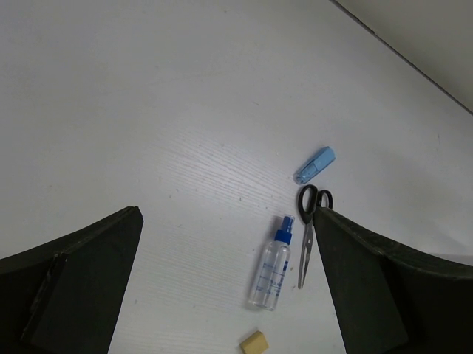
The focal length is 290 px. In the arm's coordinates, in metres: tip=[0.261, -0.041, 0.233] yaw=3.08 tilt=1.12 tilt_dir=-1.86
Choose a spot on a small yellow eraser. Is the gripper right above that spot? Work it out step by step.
Small yellow eraser: at (255, 343)
Spot straight below the gripper: (154, 225)
Error right in the picture ≈ 0.134 m
Error up in the picture ≈ -0.153 m
Picture right, in the arm's axes = (cos(yaw), sin(yaw)) = (cos(3.08), sin(3.08)) = (-0.998, 0.062)
Picture up, in the arm's axes = (-sin(yaw), cos(yaw)) = (-0.062, -0.998)
Move = error right × picture right + error up × picture up = 0.134 × (-0.998, 0.062) + (-0.153) × (-0.062, -0.998) = (-0.124, 0.161) m
Goal = tip + move = (0.261, -0.041) + (-0.124, 0.161) = (0.137, 0.120) m
Length of the move = √((-0.124)² + 0.161²) = 0.203 m
Lined up (within 0.02 m)? 0.203 ≥ 0.02, so no
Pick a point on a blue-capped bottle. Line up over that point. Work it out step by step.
Blue-capped bottle: at (264, 293)
Spot straight below the gripper: (154, 225)
Error right in the picture ≈ 0.143 m
Error up in the picture ≈ -0.088 m
Picture right, in the arm's axes = (cos(yaw), sin(yaw)) = (cos(3.08), sin(3.08)) = (-0.998, 0.062)
Picture up, in the arm's axes = (-sin(yaw), cos(yaw)) = (-0.062, -0.998)
Move = error right × picture right + error up × picture up = 0.143 × (-0.998, 0.062) + (-0.088) × (-0.062, -0.998) = (-0.137, 0.097) m
Goal = tip + move = (0.261, -0.041) + (-0.137, 0.097) = (0.124, 0.056) m
Length of the move = √((-0.137)² + 0.097²) = 0.168 m
Lined up before moving (within 0.02 m)? 0.168 ≥ 0.02, so no
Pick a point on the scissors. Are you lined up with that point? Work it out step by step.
Scissors: at (315, 197)
Spot straight below the gripper: (154, 225)
Error right in the picture ≈ 0.243 m
Error up in the picture ≈ 0.045 m
Picture right, in the arm's axes = (cos(yaw), sin(yaw)) = (cos(3.08), sin(3.08)) = (-0.998, 0.062)
Picture up, in the arm's axes = (-sin(yaw), cos(yaw)) = (-0.062, -0.998)
Move = error right × picture right + error up × picture up = 0.243 × (-0.998, 0.062) + 0.045 × (-0.062, -0.998) = (-0.245, -0.030) m
Goal = tip + move = (0.261, -0.041) + (-0.245, -0.030) = (0.016, -0.071) m
Length of the move = √((-0.245)² + (-0.030)²) = 0.247 m
Lined up (within 0.02 m)? 0.247 ≥ 0.02, so no
